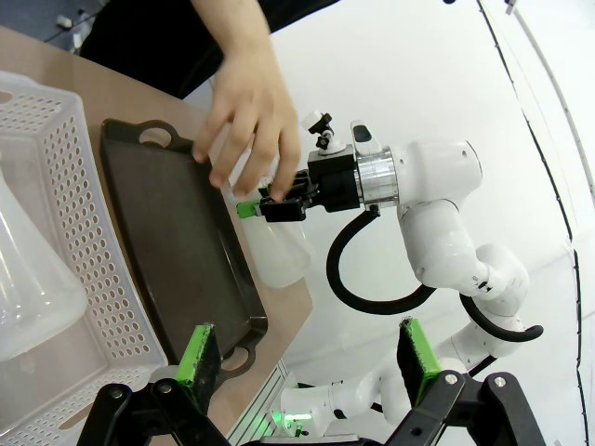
**Tell me if the spot at pixel (420, 36) is nearer to the camera than 2 meters.
[1] Yes [2] No**
1

**Tell me if the spot at pixel (231, 366) is nearer to the camera than 0.9 meters.
[1] Yes [2] No**
1

**Tell me if the spot at pixel (343, 324) is nearer to the camera than 2.6 meters.
[1] No [2] Yes**
2

**Tell me if the spot at pixel (324, 85) is nearer to the camera than 4 meters.
[1] Yes [2] No**
1

**Tell me if the spot at pixel (346, 15) is nearer to the camera than 3 meters.
[1] No [2] Yes**
2

**Tell me if the spot at pixel (15, 330) is nearer to the camera than 0.3 meters.
[1] No [2] Yes**
2

**How far into the scene is the spot at pixel (330, 174), counting from the camera?
[1] 0.42 meters [2] 0.72 meters**
1

**Not the pixel distance, the real one: how far is the spot at pixel (343, 324) from the spot at pixel (330, 174)?
[1] 1.50 meters [2] 0.86 meters**
1

